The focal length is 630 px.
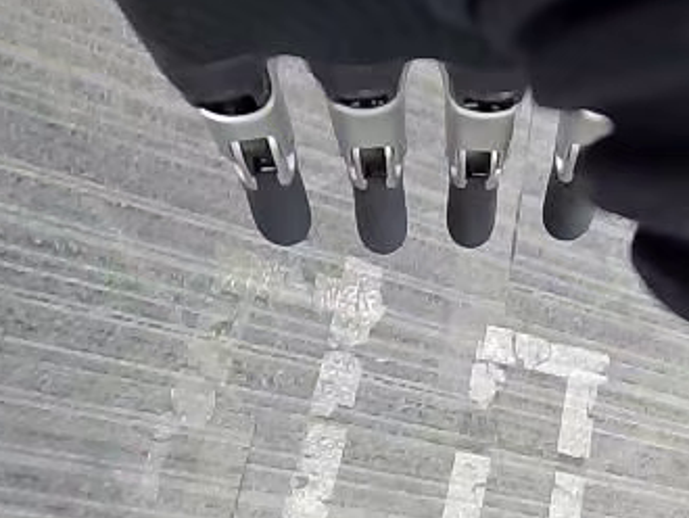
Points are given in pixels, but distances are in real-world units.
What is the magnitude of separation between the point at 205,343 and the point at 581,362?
39.7cm

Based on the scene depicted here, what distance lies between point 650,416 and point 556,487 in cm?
14.5

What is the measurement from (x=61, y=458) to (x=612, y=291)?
57.8 centimetres

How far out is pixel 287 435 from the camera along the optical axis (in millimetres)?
626

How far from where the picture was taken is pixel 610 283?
2.332 feet

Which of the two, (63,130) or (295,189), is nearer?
(295,189)

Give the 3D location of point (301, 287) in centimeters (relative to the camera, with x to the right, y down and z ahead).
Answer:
(-4.1, 2.8, 66.7)

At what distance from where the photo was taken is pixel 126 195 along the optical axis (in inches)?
26.47

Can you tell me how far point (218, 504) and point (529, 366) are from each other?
33.6cm

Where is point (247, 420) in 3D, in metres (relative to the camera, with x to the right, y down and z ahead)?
(-0.088, 0.153, 0.626)

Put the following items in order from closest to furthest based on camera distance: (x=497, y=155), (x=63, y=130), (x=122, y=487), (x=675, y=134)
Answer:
(x=675, y=134), (x=497, y=155), (x=122, y=487), (x=63, y=130)

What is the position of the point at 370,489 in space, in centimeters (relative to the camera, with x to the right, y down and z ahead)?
(2.6, 22.5, 62.0)

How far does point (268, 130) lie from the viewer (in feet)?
0.46

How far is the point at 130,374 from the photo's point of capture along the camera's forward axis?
62.7 centimetres

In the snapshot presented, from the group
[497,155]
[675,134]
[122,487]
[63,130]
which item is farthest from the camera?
[63,130]

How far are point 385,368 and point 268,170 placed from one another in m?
0.52

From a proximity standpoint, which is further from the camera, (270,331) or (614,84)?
(270,331)

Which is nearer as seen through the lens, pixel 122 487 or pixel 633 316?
pixel 122 487

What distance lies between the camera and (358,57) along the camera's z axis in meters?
0.09

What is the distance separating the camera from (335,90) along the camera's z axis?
0.436 feet

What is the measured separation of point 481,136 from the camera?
0.15 meters

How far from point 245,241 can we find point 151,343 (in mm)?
129

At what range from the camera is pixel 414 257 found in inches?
27.16
